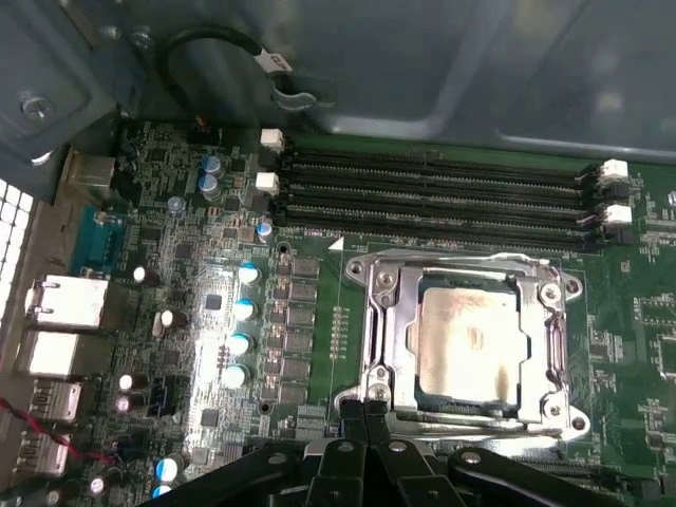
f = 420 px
Input: depth from camera for the thin metal lever at (475,425)
Report lengths in mm. Format: JSON
Output: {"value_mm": 164}
Input: How far is the cpu cover at (387,329) from where the picture was taken, in mm? Format: JSON
Output: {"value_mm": 170}
Input: Is pixel (32,385) or pixel (660,348) the nearer one? Format: JSON
Output: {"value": "pixel (32,385)"}
Input: Work out how far the cpu cover at (387,329) is from the thin metal lever at (475,425). Report lengths in mm. Format: JSON
Output: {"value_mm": 51}
Input: How far is pixel (522,40) from where the picture was taken, in mm? Format: JSON
Output: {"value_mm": 135}
Input: Estimate the distance that separates pixel (402,94) and pixel (522,40). Report lengths in mm. Format: JSON
Output: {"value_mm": 50}
Input: From this vantage point, how far off is pixel (163,289), in mm? Format: JSON
Output: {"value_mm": 177}
